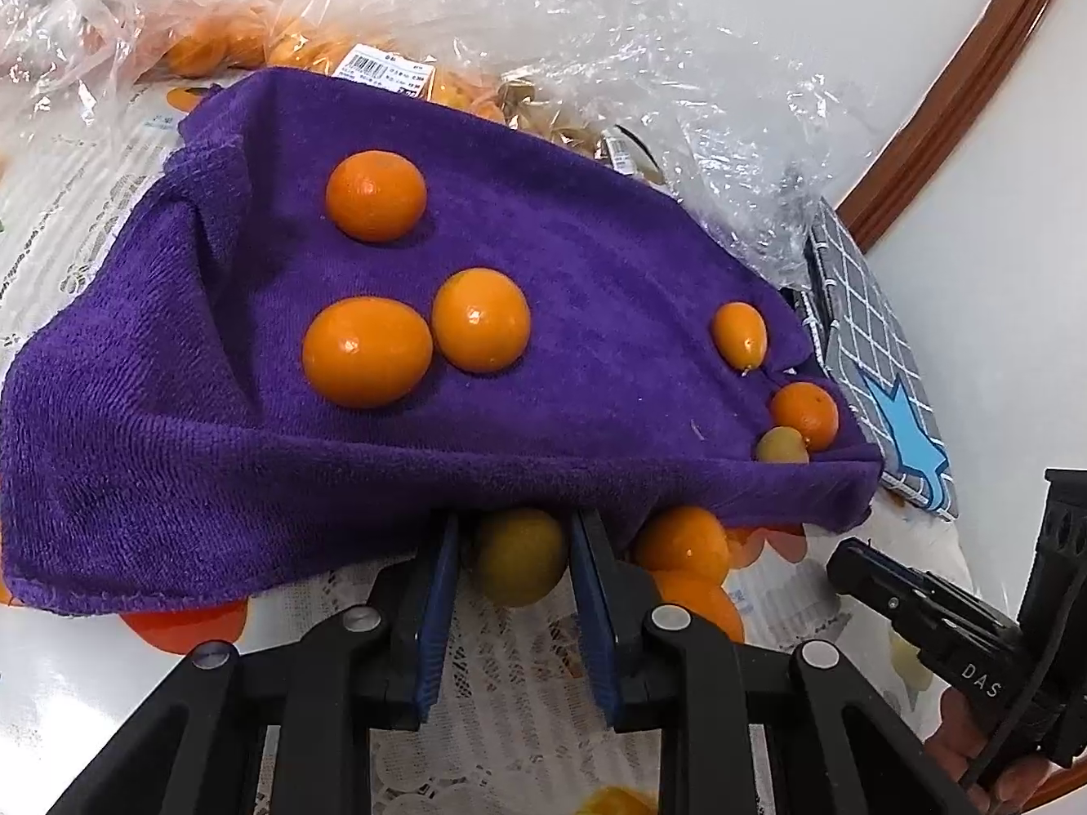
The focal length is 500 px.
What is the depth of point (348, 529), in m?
0.11
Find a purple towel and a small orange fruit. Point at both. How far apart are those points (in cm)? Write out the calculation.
Purple towel: at (174, 464), depth: about 7.8 cm
Small orange fruit: at (368, 349), depth: about 12.5 cm
Gap across the image: about 3.6 cm
Depth gap = 12.5 - 7.8 = 4.7 cm
Total distance = sqrt(gap across the image^2 + depth gap^2) = sqrt(3.6^2 + 4.7^2) = 5.9 cm
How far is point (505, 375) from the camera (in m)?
0.18
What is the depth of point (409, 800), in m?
0.09
